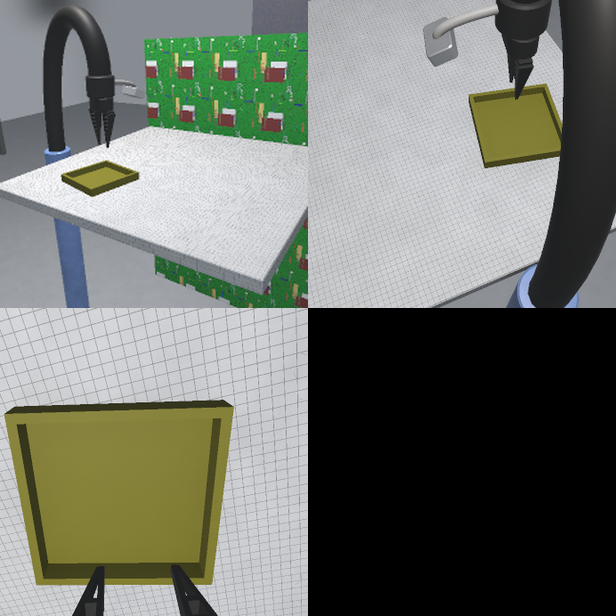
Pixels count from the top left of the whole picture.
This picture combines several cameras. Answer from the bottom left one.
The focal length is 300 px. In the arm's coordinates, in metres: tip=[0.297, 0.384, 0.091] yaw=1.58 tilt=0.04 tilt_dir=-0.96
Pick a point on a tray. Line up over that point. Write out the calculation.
Tray: at (121, 488)
Where the gripper would land: (132, 482)
Gap right in the image ≈ -0.009 m
Gap up in the image ≈ -0.005 m
Image right, in the arm's axes = (cos(yaw), sin(yaw)) = (cos(1.58), sin(1.58)) = (-0.009, 1.000)
Image up, in the arm's axes = (-sin(yaw), cos(yaw)) = (-1.000, -0.009)
Move = gap right × image right + gap up × image up = -0.009 × (-0.009, 1.000) + (-0.005) × (-1.000, -0.009) = (0.005, -0.009) m
Goal = tip + move = (0.297, 0.384) + (0.005, -0.009) = (0.302, 0.375) m
Distance to move = √(0.005² + (-0.009)²) = 0.010 m
Lined up already (within 0.02 m)? 0.010 < 0.02, so yes
